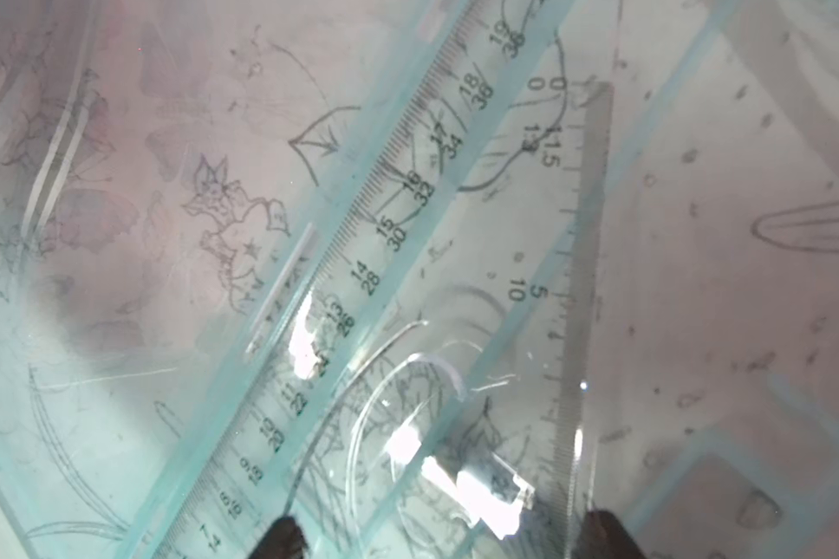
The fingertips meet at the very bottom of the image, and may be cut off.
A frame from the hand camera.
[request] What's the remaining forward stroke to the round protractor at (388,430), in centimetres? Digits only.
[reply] 3.0
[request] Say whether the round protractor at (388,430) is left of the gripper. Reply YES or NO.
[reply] YES.
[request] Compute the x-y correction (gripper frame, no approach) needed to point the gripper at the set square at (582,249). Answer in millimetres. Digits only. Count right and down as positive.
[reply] +25, -35
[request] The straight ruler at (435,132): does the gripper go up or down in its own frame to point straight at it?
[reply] up
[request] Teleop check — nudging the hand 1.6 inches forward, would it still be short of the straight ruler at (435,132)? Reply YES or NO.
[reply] YES.
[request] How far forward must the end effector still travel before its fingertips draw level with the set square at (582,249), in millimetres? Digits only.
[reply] 32
